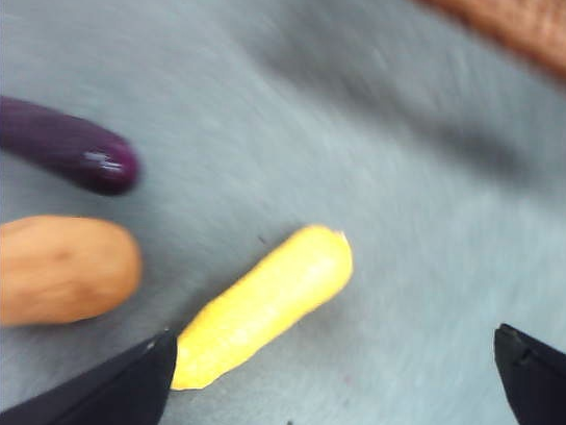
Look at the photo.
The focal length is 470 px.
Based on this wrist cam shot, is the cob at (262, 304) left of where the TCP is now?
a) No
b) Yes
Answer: b
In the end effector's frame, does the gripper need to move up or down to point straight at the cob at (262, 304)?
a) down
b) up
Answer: a
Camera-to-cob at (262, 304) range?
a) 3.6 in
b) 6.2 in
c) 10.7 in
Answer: c
